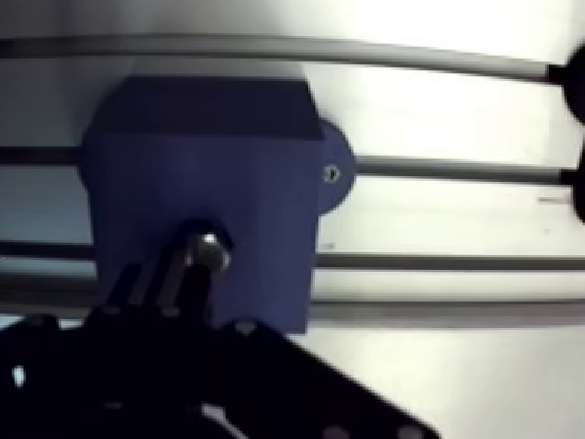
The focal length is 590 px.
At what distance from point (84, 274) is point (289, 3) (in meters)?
0.162

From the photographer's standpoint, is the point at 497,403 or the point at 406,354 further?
the point at 497,403

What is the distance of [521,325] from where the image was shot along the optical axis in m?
0.290

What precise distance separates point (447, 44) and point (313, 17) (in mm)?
57

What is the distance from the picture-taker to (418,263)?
0.937ft

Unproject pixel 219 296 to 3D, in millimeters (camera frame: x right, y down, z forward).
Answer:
(-25, 26, 197)

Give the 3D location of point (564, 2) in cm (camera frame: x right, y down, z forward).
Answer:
(11.9, -9.4, 22.1)

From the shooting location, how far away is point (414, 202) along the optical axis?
264 millimetres

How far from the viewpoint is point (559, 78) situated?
0.244m

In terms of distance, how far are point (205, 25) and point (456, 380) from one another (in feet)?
0.735

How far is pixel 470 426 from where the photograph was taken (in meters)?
0.325

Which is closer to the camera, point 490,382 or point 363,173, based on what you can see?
point 363,173

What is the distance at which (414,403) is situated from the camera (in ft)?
1.024

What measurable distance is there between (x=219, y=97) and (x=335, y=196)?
0.069 meters

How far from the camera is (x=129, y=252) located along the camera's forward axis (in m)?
0.187

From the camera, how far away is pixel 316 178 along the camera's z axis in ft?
0.587

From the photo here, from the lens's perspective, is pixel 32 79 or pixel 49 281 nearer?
pixel 32 79

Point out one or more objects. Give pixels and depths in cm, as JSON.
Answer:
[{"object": "blue-grey block", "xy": [202, 157], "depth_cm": 17.4}]
